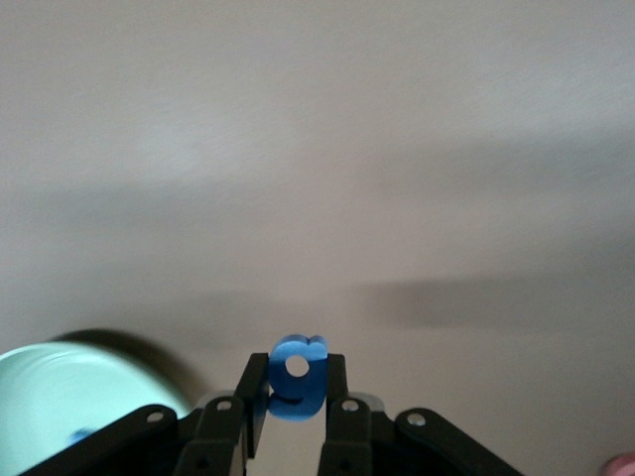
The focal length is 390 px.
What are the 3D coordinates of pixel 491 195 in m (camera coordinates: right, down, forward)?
(0.101, -0.027, 0.226)

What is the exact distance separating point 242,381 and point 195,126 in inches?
6.58

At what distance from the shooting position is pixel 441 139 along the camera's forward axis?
0.22 meters

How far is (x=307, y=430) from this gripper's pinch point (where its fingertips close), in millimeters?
136

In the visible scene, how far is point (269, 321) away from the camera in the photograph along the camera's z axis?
262mm

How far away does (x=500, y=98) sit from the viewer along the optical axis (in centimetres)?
21.4

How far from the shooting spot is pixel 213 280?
0.855 ft

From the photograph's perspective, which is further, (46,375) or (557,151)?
(46,375)

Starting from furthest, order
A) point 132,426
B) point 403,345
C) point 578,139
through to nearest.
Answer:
point 403,345 → point 578,139 → point 132,426

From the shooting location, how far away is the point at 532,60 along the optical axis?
0.21m

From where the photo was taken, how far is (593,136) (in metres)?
0.21

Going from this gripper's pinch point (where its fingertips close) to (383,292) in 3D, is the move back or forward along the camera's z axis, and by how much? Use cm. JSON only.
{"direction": "forward", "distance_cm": 8.3}

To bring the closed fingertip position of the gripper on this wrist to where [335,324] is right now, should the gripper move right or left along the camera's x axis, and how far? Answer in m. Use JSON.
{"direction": "right", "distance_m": 0.020}

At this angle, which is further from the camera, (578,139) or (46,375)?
(46,375)

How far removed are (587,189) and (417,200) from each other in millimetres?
96

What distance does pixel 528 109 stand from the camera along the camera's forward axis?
214mm

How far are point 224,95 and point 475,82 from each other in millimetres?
146

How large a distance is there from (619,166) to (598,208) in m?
0.03

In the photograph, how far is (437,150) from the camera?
22.4 centimetres

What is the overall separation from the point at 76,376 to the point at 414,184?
0.28m

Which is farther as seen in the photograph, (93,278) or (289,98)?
(93,278)

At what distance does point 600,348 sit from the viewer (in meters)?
0.24

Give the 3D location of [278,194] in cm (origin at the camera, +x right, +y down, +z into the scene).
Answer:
(-2.7, -3.0, 24.2)

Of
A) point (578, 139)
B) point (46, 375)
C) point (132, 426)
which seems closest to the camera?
point (132, 426)

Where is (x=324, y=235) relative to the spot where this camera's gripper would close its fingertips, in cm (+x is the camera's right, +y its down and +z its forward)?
(1.3, -6.6, 8.0)

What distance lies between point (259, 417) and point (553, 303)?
19.4 centimetres

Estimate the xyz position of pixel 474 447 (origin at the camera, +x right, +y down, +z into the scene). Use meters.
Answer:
(0.040, 0.053, 0.098)
